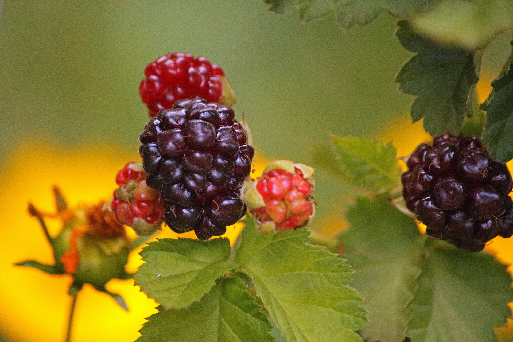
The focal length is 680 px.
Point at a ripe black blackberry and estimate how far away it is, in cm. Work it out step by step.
Pixel: (197, 165)
Endpoints: (185, 99), (210, 237)
Size in pixels = sqrt((210 - 185)**2 + (237 - 99)**2) = 140 px
Real size ~ 2.3 cm
Distance from the camera = focal length * real size / size in pixels = 680 * 2.3 / 140 = 11.2 cm
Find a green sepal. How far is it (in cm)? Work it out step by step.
Pixel: (40, 266)
Endpoints: (15, 263), (63, 272)
Size in pixels = sqrt((63 - 15)**2 + (272 - 263)**2) = 49 px
Real size ~ 1.0 cm
Distance from the camera = focal length * real size / size in pixels = 680 * 1.0 / 49 = 13.9 cm
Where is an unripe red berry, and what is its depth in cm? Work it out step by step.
Pixel: (183, 82)
Endpoints: (139, 84), (227, 81)
Size in pixels = sqrt((227 - 139)**2 + (84 - 81)**2) = 88 px
Real size ~ 1.7 cm
Distance from the camera = focal length * real size / size in pixels = 680 * 1.7 / 88 = 13.1 cm
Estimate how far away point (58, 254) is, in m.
0.142
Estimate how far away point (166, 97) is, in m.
0.129
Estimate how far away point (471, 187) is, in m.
0.118
